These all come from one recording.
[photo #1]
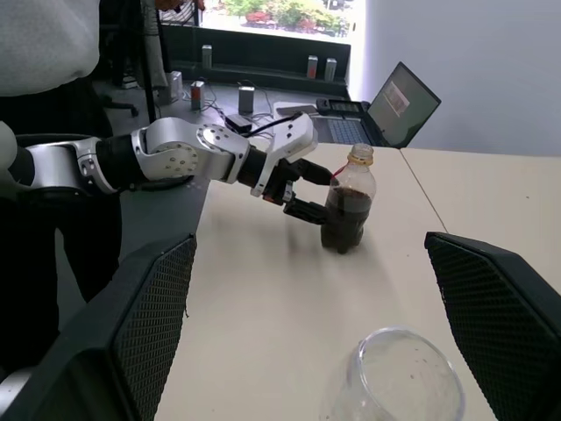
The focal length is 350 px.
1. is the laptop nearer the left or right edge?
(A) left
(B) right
B
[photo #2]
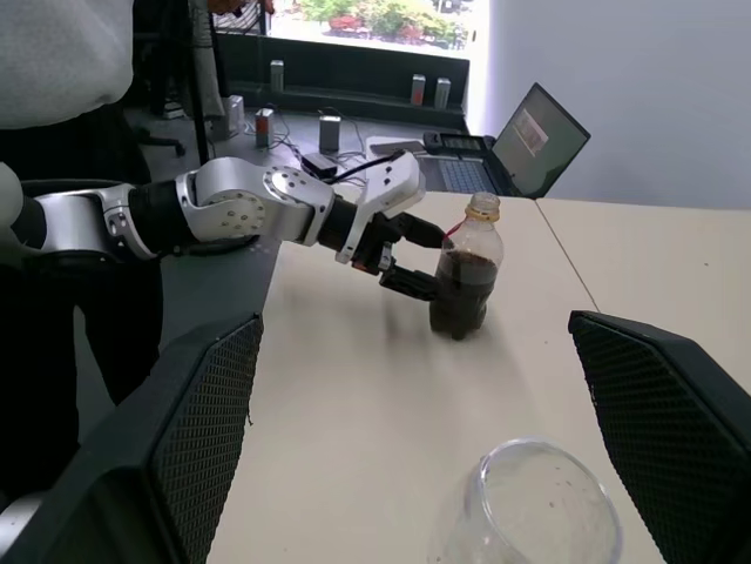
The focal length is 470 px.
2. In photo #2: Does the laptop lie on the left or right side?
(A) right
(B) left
A
